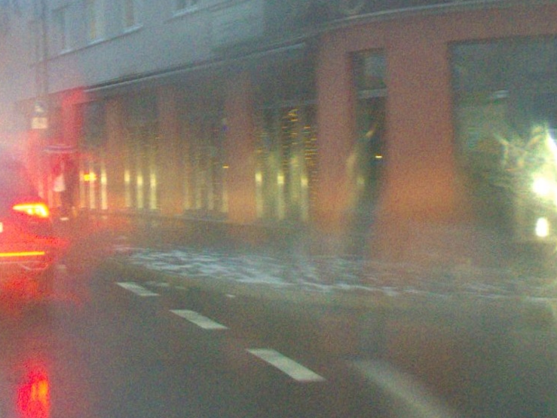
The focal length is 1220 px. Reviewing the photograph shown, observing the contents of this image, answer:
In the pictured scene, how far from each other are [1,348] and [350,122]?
29.3ft

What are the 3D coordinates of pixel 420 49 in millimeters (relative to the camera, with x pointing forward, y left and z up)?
(18983, -2182, 2352)

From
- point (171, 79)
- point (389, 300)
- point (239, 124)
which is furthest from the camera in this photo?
point (171, 79)

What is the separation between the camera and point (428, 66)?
745 inches

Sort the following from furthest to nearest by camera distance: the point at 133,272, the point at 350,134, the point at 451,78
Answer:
the point at 350,134
the point at 451,78
the point at 133,272

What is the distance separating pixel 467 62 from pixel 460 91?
930mm

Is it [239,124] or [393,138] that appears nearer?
[393,138]

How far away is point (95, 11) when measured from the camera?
3332cm

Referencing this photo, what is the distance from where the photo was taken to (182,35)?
26798 millimetres

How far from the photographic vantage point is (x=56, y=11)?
36.1m

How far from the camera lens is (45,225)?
13.2 meters

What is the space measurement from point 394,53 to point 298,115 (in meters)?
3.30

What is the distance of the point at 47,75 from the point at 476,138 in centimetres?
1717

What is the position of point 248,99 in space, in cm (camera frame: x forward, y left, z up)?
(2391, 59, 204)

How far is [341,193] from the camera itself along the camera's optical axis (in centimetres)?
2075

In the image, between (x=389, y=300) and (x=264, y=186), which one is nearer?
(x=389, y=300)

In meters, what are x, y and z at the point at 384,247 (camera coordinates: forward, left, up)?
(17.44, -1.49, -0.51)

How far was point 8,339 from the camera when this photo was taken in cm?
1303

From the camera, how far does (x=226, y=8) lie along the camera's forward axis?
2454cm

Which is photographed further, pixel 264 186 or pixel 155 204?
pixel 155 204

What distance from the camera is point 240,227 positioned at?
2458 centimetres

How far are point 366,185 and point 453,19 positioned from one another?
3.21 meters

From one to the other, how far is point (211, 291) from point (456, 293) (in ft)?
10.1
